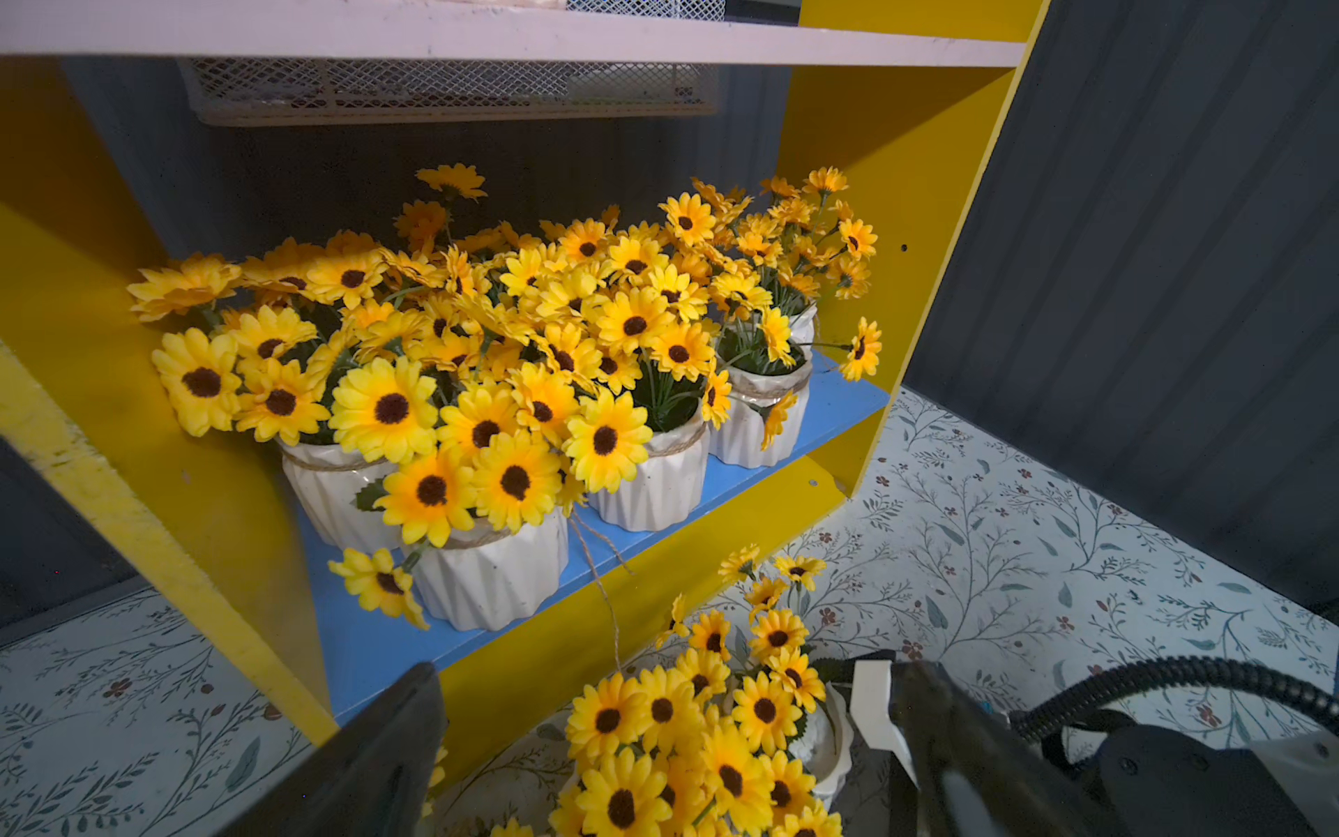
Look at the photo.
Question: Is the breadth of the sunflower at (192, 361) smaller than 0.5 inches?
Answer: Nope

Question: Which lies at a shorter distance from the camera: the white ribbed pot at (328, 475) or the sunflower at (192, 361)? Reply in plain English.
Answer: When the white ribbed pot at (328, 475) and the sunflower at (192, 361) are compared by distance to the camera, the closer is the sunflower.

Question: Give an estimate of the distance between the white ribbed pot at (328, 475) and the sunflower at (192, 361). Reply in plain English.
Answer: The distance from the white ribbed pot at (328, 475) to the sunflower at (192, 361) is 3.6 inches.

